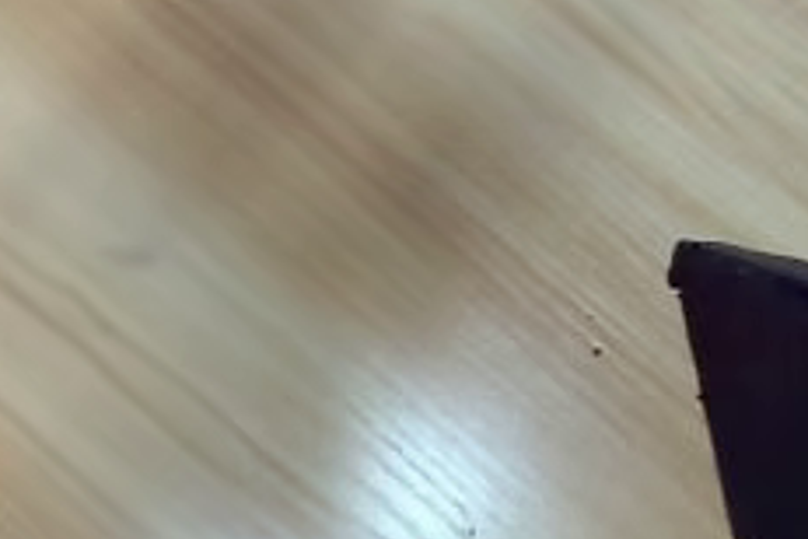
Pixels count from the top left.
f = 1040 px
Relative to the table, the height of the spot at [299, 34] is 0.0 cm.
